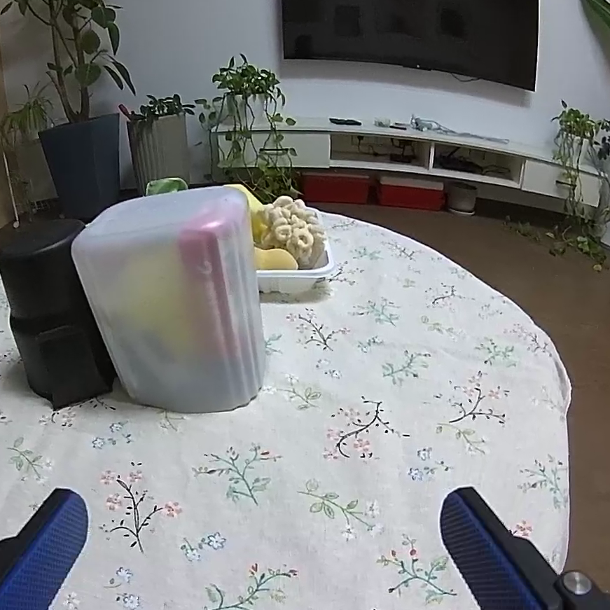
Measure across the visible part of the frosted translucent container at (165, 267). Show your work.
True size ≈ 10.3 cm
Opposite edges: (95, 316), (257, 292)
Size in pixels = √((257 - 95)² + (316 - 292)²) = 164 px
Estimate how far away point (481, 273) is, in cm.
144.3
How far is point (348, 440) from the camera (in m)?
0.260
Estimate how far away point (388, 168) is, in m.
1.823
